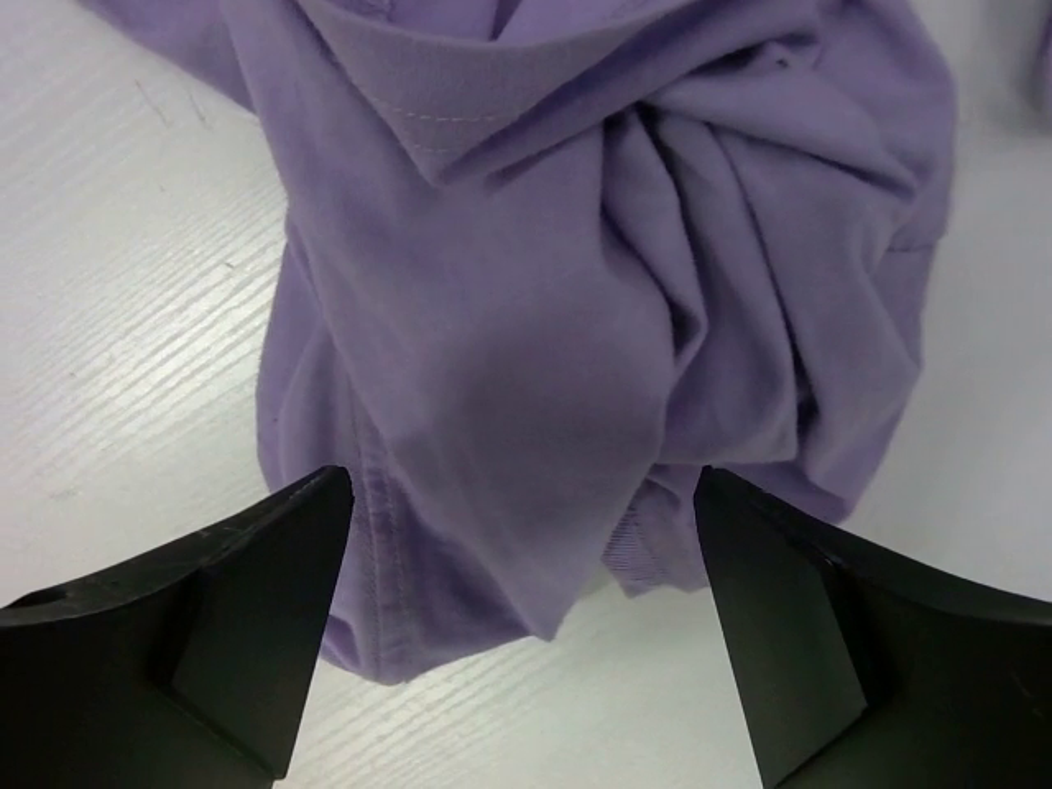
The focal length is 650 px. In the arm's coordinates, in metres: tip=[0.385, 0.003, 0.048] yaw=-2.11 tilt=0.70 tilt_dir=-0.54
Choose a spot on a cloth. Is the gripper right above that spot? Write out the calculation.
Cloth: at (612, 242)
Where the gripper would land: (520, 476)
Error right in the picture: about 0.022 m
Error up in the picture: about 0.054 m
Picture right, in the arm's axes = (cos(yaw), sin(yaw)) = (cos(-2.11), sin(-2.11)) = (-0.513, -0.858)
Picture up, in the arm's axes = (-sin(yaw), cos(yaw)) = (0.858, -0.513)
Move = error right * picture right + error up * picture up = 0.022 * (-0.513, -0.858) + 0.054 * (0.858, -0.513) = (0.035, -0.047) m
New position = tip + move = (0.385, 0.003) + (0.035, -0.047) = (0.420, -0.044) m
Distance to move = sqrt(0.035^2 + (-0.047)^2) = 0.059 m
Lined up (within 0.02 m)? 0.059 >= 0.02, so no
